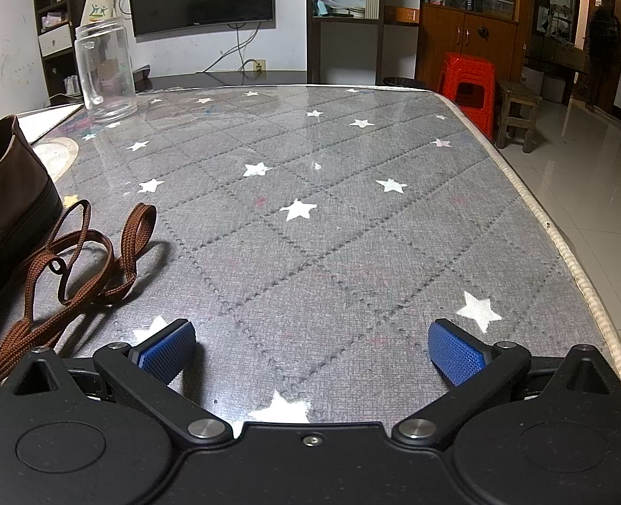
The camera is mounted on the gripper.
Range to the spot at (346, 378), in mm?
137
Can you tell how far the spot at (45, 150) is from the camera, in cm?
34.1
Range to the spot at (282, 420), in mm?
123
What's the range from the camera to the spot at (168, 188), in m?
0.256
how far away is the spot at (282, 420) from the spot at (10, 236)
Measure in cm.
19.6
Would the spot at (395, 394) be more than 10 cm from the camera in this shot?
yes
